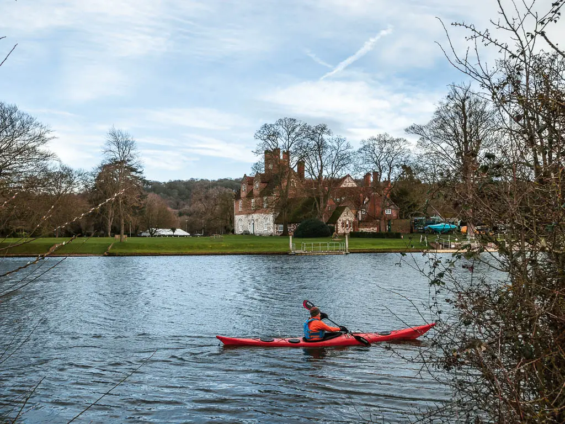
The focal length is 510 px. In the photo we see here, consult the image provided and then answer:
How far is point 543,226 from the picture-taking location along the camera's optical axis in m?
4.01

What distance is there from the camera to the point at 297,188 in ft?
196

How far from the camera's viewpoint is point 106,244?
4544 centimetres

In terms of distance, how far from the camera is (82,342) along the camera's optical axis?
1260 cm

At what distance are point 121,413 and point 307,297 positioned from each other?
12.1 metres

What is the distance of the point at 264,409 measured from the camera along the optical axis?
811cm

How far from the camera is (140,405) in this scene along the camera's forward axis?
8.31m

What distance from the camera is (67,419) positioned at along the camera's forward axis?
25.1 ft

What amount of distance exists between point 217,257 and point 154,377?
103 feet

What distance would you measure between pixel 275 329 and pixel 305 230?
41.8m

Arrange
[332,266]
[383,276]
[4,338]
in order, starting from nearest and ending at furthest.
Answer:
[4,338] → [383,276] → [332,266]

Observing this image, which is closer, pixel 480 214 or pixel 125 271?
pixel 480 214

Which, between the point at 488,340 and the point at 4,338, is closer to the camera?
the point at 488,340

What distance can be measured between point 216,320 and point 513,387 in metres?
12.7

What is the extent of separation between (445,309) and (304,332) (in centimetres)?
520

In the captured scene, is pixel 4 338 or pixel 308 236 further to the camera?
pixel 308 236

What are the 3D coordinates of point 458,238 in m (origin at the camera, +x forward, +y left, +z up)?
(5.26, -1.84, -0.28)

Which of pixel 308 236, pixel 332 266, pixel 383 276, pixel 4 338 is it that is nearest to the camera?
pixel 4 338

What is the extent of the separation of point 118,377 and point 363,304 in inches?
395

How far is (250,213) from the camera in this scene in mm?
74500

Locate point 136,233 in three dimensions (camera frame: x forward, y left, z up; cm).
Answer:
(7900, 2283, -341)

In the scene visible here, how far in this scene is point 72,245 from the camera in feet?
137

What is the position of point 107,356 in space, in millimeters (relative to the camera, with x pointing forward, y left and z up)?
(11188, 3868, -3208)
